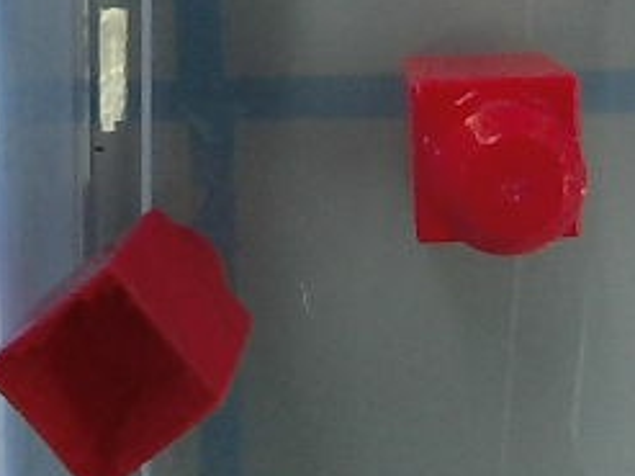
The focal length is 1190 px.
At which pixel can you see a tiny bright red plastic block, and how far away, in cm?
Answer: (494, 150), 20.8 centimeters
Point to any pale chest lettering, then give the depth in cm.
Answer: no pale chest lettering in view
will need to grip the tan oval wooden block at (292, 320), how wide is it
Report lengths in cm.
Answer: not in frame
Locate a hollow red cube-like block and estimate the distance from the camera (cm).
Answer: (119, 346), 21.3 centimeters
